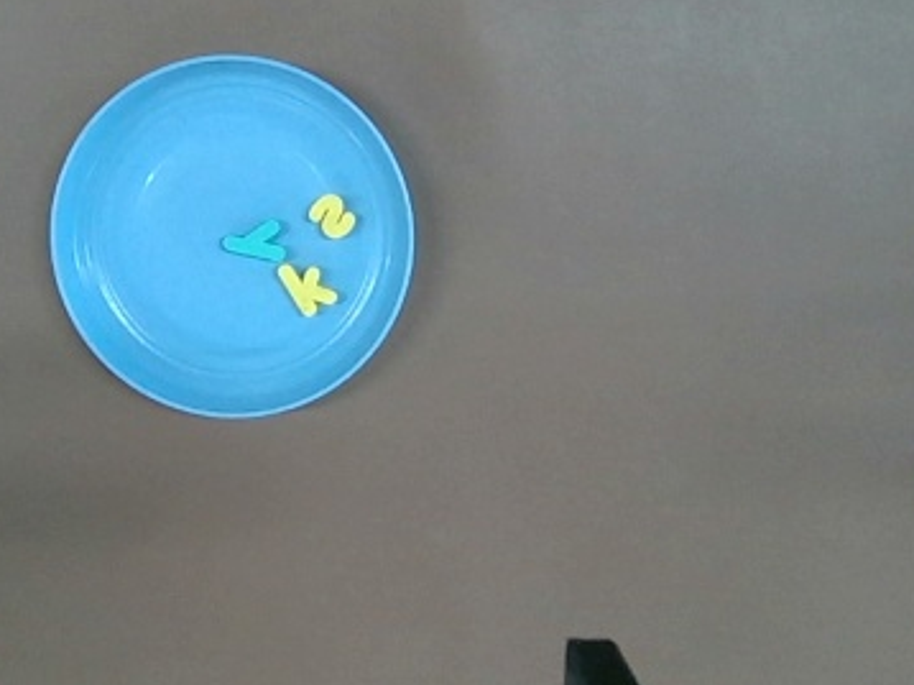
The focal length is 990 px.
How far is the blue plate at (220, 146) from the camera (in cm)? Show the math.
Actual span ≈ 19.7 cm
Edges: (52, 235), (412, 235)
Span in the image = 412 - 52 = 360 px
Distance = focal length · actual span / span in the image = 990 · 19.7 / 360 = 54.2 cm
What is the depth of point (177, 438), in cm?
57.8
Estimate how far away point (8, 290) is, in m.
0.566
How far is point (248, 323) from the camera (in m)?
0.566
